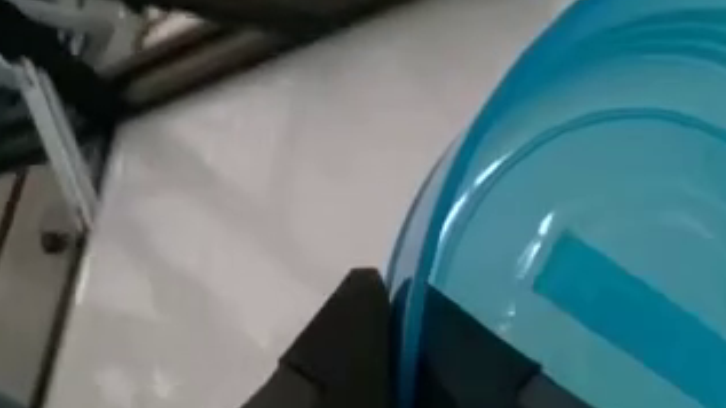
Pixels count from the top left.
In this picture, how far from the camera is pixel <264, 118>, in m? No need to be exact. about 0.62 m
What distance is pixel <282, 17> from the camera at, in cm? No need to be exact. about 59 cm
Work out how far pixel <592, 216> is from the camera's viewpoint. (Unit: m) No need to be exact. about 0.15 m
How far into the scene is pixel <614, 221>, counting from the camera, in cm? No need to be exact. about 15 cm
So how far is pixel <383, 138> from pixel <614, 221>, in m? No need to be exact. about 0.39 m
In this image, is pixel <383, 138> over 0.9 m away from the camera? no
